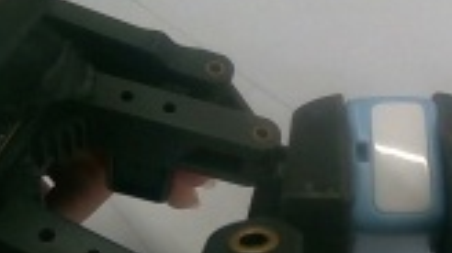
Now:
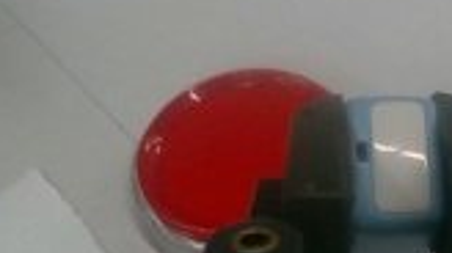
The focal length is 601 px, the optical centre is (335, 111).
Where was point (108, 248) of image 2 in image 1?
out of view
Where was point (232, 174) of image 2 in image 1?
out of view
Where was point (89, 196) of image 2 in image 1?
hidden
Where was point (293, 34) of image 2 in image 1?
out of view
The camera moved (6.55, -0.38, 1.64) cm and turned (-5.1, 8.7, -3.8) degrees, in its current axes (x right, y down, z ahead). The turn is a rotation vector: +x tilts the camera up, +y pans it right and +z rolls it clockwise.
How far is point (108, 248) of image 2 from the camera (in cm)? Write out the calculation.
In image 1: out of view, so can't triangulate
Depth by eye: about 20.3 cm
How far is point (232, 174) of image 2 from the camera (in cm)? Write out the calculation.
In image 1: out of view, so can't triangulate
Depth by eye: about 20.5 cm
